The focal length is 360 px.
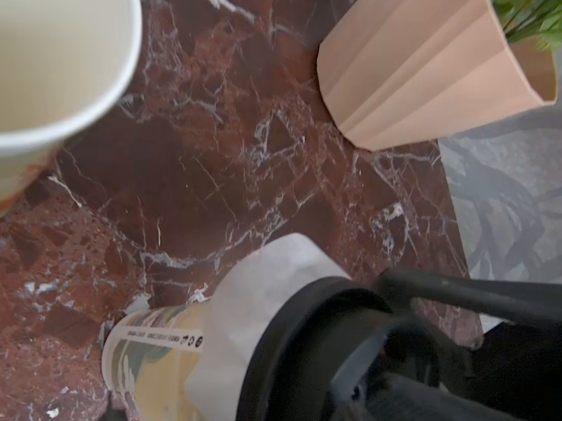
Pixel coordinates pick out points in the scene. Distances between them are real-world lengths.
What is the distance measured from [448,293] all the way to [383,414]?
0.06 meters

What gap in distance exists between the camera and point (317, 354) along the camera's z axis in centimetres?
10.6

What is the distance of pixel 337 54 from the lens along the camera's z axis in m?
0.42

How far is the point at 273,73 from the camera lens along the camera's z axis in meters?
0.41

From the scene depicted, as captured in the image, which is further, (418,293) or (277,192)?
(277,192)

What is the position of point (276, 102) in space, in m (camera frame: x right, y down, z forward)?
(-0.007, -0.109, 0.398)

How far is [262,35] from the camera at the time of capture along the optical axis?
405 mm

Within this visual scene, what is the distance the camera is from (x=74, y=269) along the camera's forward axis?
224 millimetres

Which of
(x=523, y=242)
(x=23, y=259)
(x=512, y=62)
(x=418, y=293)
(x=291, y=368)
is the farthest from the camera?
(x=523, y=242)

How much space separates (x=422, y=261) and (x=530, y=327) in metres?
0.41

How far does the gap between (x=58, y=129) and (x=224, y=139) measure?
25.9cm

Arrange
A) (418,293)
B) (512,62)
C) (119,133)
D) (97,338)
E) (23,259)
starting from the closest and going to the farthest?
(418,293) < (23,259) < (97,338) < (119,133) < (512,62)

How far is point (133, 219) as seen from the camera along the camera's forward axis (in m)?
0.26

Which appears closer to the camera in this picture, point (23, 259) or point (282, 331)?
point (282, 331)

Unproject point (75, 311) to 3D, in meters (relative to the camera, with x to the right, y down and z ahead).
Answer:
(-0.135, 0.063, 0.219)

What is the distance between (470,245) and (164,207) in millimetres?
580

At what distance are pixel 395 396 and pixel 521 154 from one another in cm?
65.8

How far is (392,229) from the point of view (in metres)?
0.51

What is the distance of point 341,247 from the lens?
1.389 feet

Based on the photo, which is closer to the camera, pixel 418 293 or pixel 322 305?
pixel 322 305

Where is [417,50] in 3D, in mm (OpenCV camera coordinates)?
(121, -135, 354)

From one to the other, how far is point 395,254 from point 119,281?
368 millimetres

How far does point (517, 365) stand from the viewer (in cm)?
16.1
